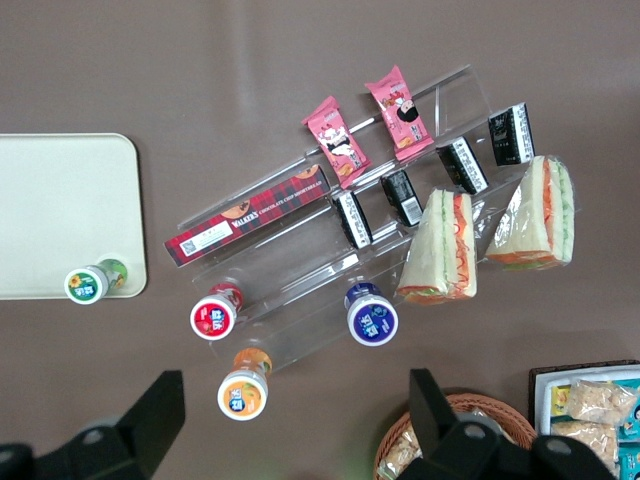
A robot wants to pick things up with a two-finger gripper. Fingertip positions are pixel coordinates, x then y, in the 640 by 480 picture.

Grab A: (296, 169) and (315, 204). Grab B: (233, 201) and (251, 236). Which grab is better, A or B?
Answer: B

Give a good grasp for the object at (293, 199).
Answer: [[241, 195], [261, 234]]

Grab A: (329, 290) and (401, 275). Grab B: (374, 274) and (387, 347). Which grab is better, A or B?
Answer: B

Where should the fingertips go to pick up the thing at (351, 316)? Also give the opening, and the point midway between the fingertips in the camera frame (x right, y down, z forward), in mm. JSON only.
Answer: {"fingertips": [[339, 326], [399, 300]], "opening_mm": 75, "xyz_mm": [52, 85, 450]}

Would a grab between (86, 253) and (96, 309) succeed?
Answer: Yes

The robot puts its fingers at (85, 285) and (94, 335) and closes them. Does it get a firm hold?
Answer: No

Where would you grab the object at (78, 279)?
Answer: [[84, 259], [107, 302]]

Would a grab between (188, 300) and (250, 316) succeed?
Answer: Yes

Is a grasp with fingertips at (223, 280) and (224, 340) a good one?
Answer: Yes

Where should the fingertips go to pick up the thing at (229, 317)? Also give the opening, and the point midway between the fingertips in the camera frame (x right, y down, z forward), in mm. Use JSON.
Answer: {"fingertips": [[195, 294], [242, 326]], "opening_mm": 75, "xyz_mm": [-138, 92, 506]}

